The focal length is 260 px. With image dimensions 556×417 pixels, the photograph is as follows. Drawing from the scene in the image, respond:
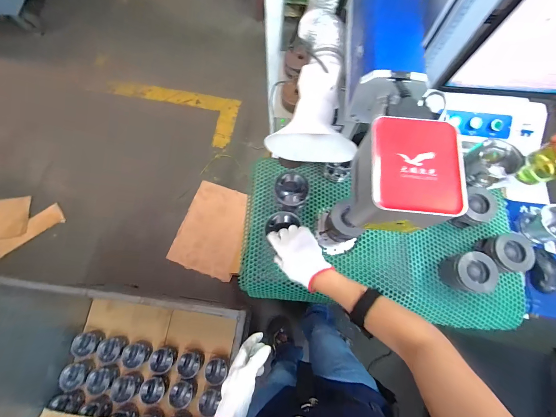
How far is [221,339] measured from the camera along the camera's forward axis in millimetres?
1130

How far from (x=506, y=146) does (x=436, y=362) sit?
63.7 cm

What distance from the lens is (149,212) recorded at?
1.699m

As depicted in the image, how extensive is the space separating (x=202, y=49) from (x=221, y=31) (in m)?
0.206

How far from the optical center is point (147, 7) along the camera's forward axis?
77.10 inches

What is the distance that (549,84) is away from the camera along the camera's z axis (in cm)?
54.0

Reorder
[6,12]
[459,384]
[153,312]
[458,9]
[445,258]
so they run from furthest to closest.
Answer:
1. [6,12]
2. [153,312]
3. [445,258]
4. [458,9]
5. [459,384]

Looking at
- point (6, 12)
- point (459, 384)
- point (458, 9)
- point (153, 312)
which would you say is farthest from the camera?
point (6, 12)

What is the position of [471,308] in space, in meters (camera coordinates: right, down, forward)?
(0.492, 0.254, 0.657)

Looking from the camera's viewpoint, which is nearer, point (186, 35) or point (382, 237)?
point (382, 237)

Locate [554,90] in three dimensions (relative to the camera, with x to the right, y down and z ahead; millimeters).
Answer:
(562, -239, 526)

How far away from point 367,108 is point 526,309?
710mm

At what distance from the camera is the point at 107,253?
62.36 inches

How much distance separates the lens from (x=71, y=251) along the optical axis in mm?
1524

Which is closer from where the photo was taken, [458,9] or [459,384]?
[459,384]

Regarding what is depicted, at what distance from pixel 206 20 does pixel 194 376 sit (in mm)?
2386

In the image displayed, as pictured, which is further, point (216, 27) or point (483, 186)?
point (216, 27)

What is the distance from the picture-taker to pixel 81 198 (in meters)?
1.608

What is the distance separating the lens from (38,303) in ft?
2.658

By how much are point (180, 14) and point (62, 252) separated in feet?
6.244

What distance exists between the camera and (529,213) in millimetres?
715

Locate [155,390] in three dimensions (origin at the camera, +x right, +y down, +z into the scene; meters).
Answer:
(-0.478, 0.710, 1.012)

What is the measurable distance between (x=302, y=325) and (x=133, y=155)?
149.2cm
